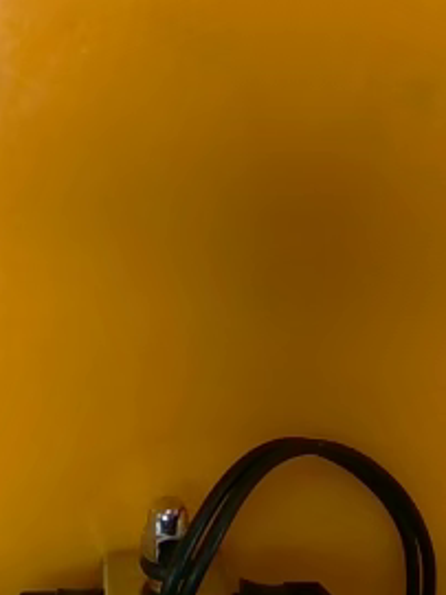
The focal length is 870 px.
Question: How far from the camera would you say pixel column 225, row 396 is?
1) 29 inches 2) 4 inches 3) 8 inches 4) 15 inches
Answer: 2)

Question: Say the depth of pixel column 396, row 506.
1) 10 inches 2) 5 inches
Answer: 2)

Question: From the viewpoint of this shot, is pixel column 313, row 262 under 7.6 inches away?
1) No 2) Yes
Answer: 2)

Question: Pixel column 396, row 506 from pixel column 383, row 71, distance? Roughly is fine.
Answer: 2 inches.

